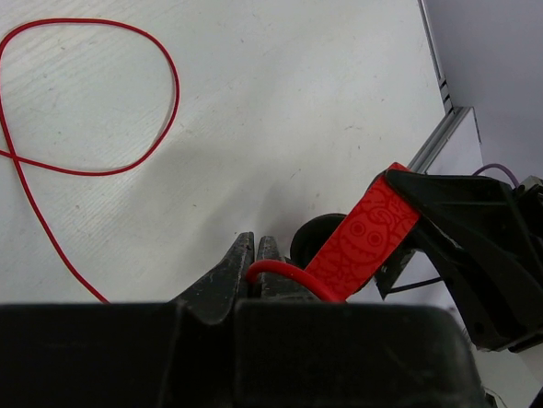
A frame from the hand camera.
What distance separates the point at (x=369, y=236) from the camera? Report lengths in centimeters. A rough figure will do. ~23cm
Judging from the image, how far is the point at (x=369, y=236) from the spot at (x=182, y=277)? Report lengths in centimeters. A rough figure will do. ~21cm
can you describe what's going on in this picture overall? a thin red cord lies looped across a pale, slightly scuffed surface, with part of it running to black gripper jaws at the bottom. on the right, another black mechanical part with a red patterned piece on it reaches into view. there's a silvery metal strip and a pale grey area in the upper right.
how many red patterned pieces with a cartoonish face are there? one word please one
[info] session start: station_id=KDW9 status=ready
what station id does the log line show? the station id in the log is KDW9.
how far away is the spot at (x=65, y=191) from the camera in this shot
Report lengths in centimeters. A rough figure will do. ~28cm
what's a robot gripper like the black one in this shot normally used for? it's normally used for grabbing, holding and moving objects.
